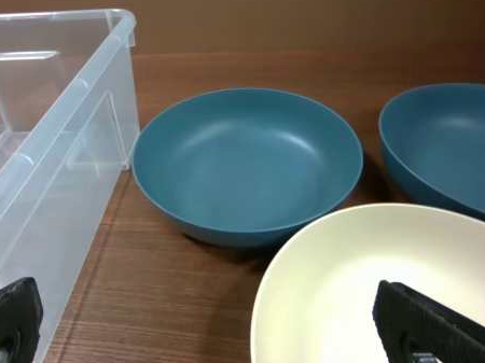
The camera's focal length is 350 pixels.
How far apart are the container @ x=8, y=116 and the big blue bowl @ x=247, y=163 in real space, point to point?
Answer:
29.9 centimeters
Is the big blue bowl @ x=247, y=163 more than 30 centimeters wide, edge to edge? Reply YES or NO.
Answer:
NO
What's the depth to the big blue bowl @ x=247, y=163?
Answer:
36.1 centimeters
